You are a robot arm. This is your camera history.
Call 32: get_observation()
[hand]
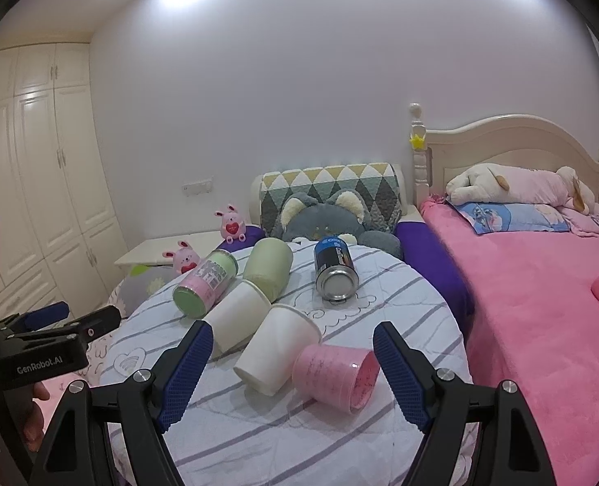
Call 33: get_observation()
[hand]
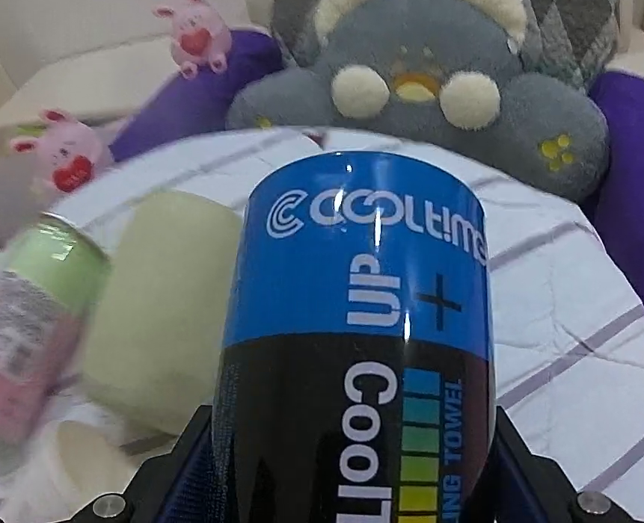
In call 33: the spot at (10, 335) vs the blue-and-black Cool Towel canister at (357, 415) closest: the blue-and-black Cool Towel canister at (357, 415)
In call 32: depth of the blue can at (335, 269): 14 inches
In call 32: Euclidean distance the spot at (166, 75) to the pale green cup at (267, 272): 62 inches
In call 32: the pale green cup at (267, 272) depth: 15 inches
